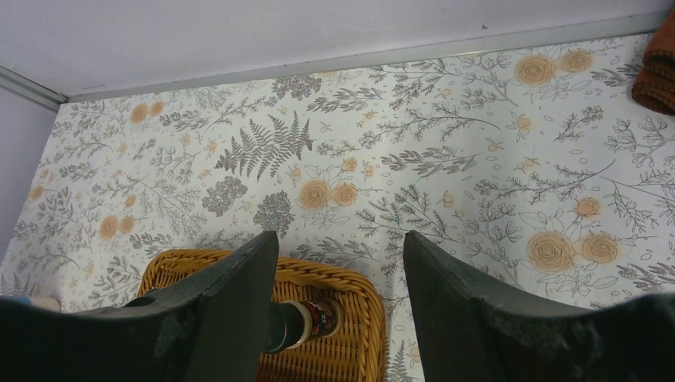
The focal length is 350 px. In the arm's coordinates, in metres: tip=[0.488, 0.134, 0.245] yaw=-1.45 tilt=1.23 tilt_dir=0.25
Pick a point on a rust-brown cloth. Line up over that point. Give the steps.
Rust-brown cloth: pixel (653, 93)
Going straight down, the gripper lands at: (419, 281)
Gap right in the image ~ 0.230 m
Gap up in the image ~ 0.160 m
Image right, in the arm's axes = (cos(yaw), sin(yaw)) = (cos(-1.45), sin(-1.45)) = (0.121, -0.993)
Image up, in the arm's axes = (-sin(yaw), cos(yaw)) = (0.993, 0.121)
Move = gap right * image right + gap up * image up = 0.230 * (0.121, -0.993) + 0.160 * (0.993, 0.121) = (0.187, -0.209) m
New position = tip + move = (0.488, 0.134) + (0.187, -0.209) = (0.675, -0.075) m
Length of the move = sqrt(0.187**2 + (-0.209)**2) = 0.280 m
Lined up before moving (within 0.02 m)? 0.280 >= 0.02, so no
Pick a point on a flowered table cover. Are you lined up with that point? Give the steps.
Flowered table cover: pixel (493, 150)
Going straight down, the gripper lands at: (419, 281)
Gap right in the image ~ 0.090 m
Gap up in the image ~ 0.135 m
Image right, in the arm's axes = (cos(yaw), sin(yaw)) = (cos(-1.45), sin(-1.45)) = (0.121, -0.993)
Image up, in the arm's axes = (-sin(yaw), cos(yaw)) = (0.993, 0.121)
Move = gap right * image right + gap up * image up = 0.090 * (0.121, -0.993) + 0.135 * (0.993, 0.121) = (0.145, -0.073) m
New position = tip + move = (0.488, 0.134) + (0.145, -0.073) = (0.633, 0.061) m
Length of the move = sqrt(0.145**2 + (-0.073)**2) = 0.162 m
Lined up (within 0.02 m)? 0.162 >= 0.02, so no
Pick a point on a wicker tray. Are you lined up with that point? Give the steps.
Wicker tray: pixel (343, 358)
Going straight down, the gripper lands at: (419, 281)
Gap right in the image ~ -0.083 m
Gap up in the image ~ -0.077 m
Image right, in the arm's axes = (cos(yaw), sin(yaw)) = (cos(-1.45), sin(-1.45)) = (0.121, -0.993)
Image up, in the arm's axes = (-sin(yaw), cos(yaw)) = (0.993, 0.121)
Move = gap right * image right + gap up * image up = -0.083 * (0.121, -0.993) + (-0.077) * (0.993, 0.121) = (-0.087, 0.073) m
New position = tip + move = (0.488, 0.134) + (-0.087, 0.073) = (0.401, 0.207) m
Length of the move = sqrt((-0.087)**2 + 0.073**2) = 0.114 m
Lined up (within 0.02 m)? 0.114 >= 0.02, so no
